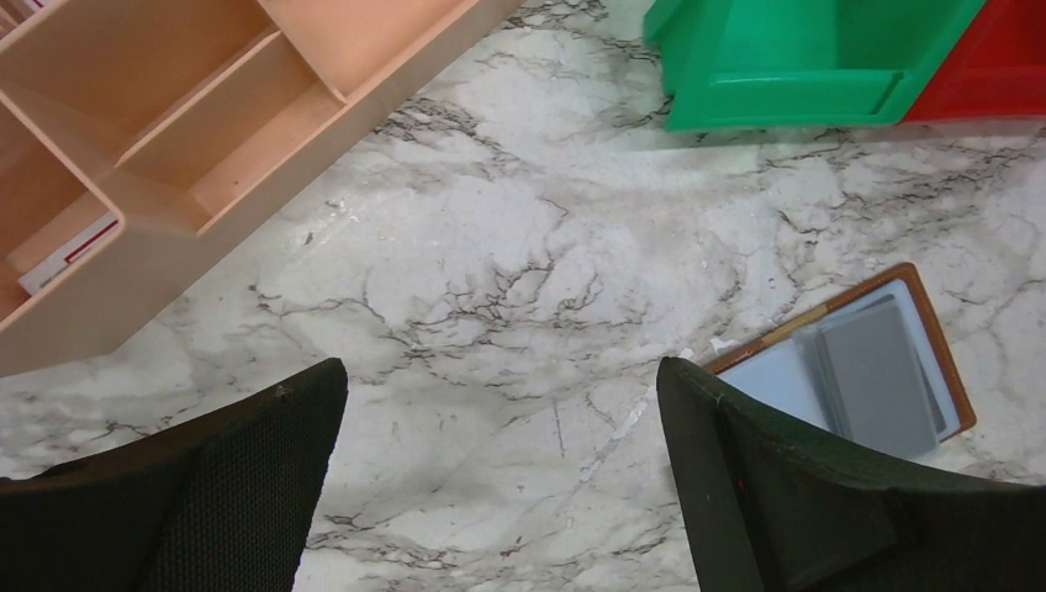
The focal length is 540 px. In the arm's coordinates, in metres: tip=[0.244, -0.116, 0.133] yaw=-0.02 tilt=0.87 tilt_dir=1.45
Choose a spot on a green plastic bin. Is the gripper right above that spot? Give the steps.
Green plastic bin: at (851, 49)
Spot straight below the gripper: (480, 335)
Offset right in the picture ≈ 0.191 m
Offset up in the picture ≈ 0.148 m
Picture right, in the arm's axes = (cos(yaw), sin(yaw)) = (cos(-0.02), sin(-0.02)) = (1.000, -0.020)
Picture up, in the arm's axes = (-sin(yaw), cos(yaw)) = (0.020, 1.000)
Move = offset right × picture right + offset up × picture up = 0.191 × (1.000, -0.020) + 0.148 × (0.020, 1.000) = (0.194, 0.144) m
Target = tip + move = (0.244, -0.116) + (0.194, 0.144) = (0.438, 0.028) m
Length of the move = √(0.194² + 0.144²) = 0.242 m
Lined up (within 0.02 m)? 0.242 ≥ 0.02, so no
